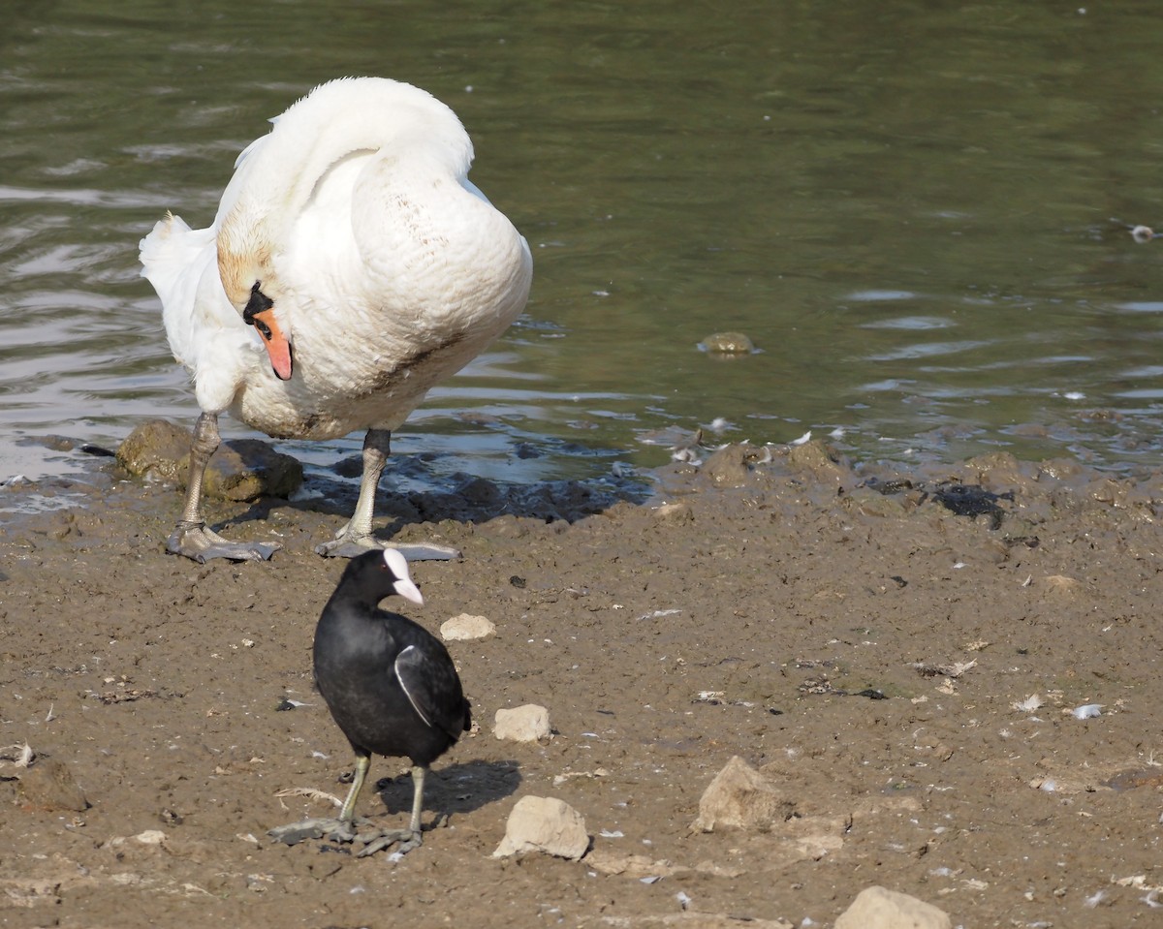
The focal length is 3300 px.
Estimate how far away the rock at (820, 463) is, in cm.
1764.1
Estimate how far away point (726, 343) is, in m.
21.64
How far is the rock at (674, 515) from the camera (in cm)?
1632.8
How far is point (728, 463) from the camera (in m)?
17.44
